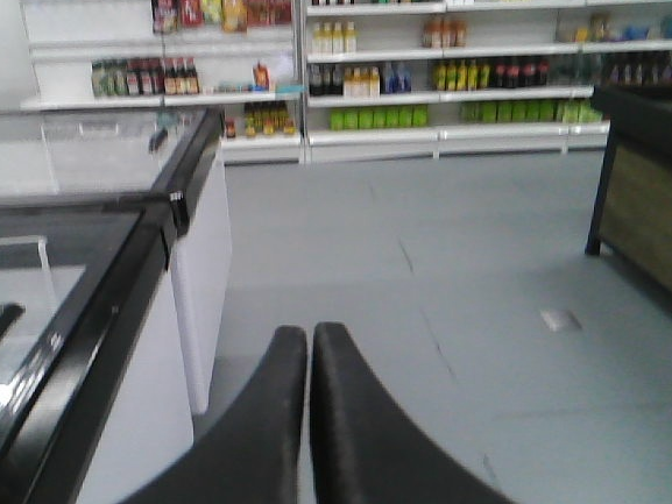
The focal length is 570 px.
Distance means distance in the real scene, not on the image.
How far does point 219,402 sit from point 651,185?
5.477 ft

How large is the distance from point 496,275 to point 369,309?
59.6 centimetres

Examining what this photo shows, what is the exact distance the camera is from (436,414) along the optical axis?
167.4 centimetres

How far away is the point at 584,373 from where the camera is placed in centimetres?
184.3

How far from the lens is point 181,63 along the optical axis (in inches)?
146.26

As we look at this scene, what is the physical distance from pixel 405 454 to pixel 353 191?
130.20 inches

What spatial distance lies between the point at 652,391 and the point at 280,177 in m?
2.41

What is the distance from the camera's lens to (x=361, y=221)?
2.95m

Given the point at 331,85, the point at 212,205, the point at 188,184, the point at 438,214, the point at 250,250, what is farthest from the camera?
the point at 331,85

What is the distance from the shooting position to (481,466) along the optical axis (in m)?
1.51

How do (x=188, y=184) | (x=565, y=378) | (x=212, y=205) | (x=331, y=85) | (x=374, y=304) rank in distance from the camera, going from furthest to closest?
(x=331, y=85) → (x=374, y=304) → (x=565, y=378) → (x=212, y=205) → (x=188, y=184)

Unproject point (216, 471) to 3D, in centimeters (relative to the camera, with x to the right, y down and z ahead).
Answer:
(-1.4, 2.6, 6.9)

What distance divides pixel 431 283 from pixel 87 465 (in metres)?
1.93

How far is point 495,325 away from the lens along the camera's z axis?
6.823ft

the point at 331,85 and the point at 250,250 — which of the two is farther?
the point at 331,85

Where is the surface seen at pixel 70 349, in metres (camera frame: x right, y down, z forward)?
(-0.269, 0.099, 0.582)

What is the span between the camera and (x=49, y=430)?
479 millimetres

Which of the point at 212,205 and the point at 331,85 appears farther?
the point at 331,85

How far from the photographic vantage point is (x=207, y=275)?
1.31 m

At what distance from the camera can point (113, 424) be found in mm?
654

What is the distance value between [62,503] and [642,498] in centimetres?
138.9

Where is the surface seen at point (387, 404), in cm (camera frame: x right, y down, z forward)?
(0.8, 2.3, 8.8)

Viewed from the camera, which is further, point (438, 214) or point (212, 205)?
point (438, 214)
